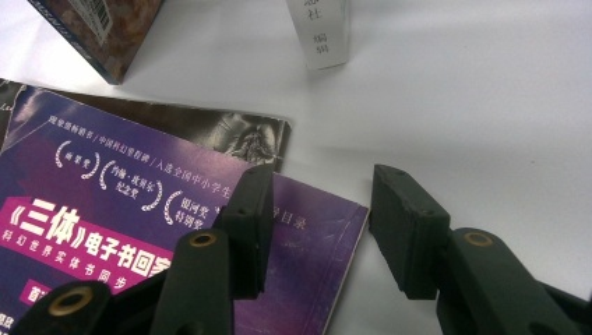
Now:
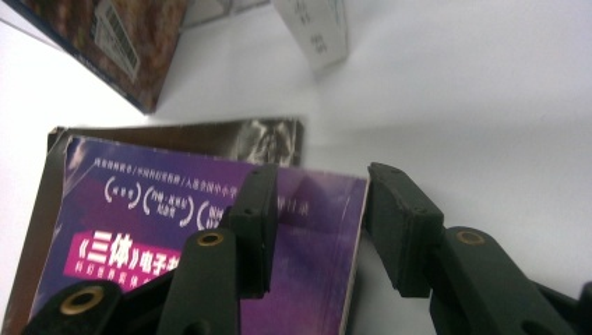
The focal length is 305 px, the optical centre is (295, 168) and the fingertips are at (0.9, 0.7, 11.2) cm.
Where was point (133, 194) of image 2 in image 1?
[89, 164]
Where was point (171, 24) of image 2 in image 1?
out of view
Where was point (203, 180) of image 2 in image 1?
[178, 166]
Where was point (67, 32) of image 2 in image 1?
out of view
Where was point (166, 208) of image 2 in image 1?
[128, 187]
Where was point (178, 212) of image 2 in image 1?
[142, 194]
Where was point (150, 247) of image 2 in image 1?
[100, 228]
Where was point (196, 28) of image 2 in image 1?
out of view
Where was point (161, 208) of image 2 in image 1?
[121, 186]
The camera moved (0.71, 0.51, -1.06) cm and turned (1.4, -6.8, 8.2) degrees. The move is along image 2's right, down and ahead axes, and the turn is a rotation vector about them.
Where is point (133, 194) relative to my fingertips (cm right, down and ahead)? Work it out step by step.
Same point in image 1: (89, 164)
Lens distortion: small
With the camera's turn undone = (89, 164) rotated by (-1.4, 6.8, -8.2) degrees = (140, 196)
Shift in x = 140 - 133 = 7 px, too small to triangulate
Estimated depth ≈ 16.1 cm
Right of the camera ≈ -8.7 cm
Down from the camera ≈ 1.4 cm
Offset = (right, down, depth) - fingertips = (-8.7, 1.4, 16.1) - (0.9, 0.7, 11.2) = (-9.6, 0.7, 4.9) cm
Would closing now pinch that exact spot? no
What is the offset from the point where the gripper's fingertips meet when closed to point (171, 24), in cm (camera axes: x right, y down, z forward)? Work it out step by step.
Same point in image 1: out of view, so can't triangulate
Estimated depth ≈ 19.1 cm
Right of the camera ≈ -7.9 cm
Down from the camera ≈ -9.1 cm
Offset = (right, down, depth) - fingertips = (-7.9, -9.1, 19.1) - (0.9, 0.7, 11.2) = (-8.8, -9.8, 7.9) cm
Would closing now pinch that exact spot? no
